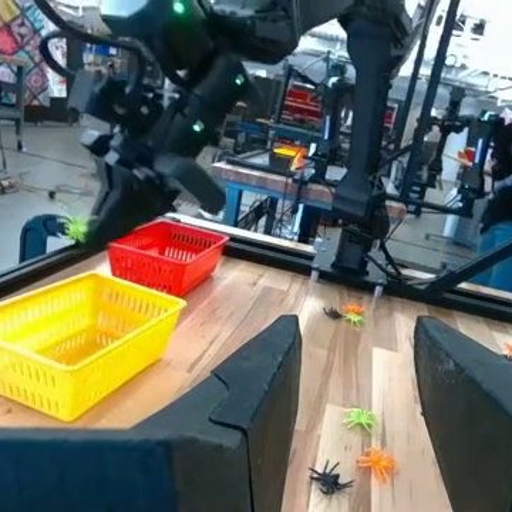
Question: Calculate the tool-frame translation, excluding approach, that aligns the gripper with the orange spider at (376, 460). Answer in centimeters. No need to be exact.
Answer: right 3, down 23

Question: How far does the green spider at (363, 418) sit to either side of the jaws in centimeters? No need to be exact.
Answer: right 3

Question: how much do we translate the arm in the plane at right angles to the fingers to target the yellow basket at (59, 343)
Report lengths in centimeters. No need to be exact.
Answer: left 25, down 16

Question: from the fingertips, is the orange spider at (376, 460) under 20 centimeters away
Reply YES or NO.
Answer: NO

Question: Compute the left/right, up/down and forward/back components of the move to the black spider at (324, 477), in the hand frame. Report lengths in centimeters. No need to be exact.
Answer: left 1, down 22, forward 17

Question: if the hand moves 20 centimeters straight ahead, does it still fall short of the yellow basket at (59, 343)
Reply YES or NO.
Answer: YES

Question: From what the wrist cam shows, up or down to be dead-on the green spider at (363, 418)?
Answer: down

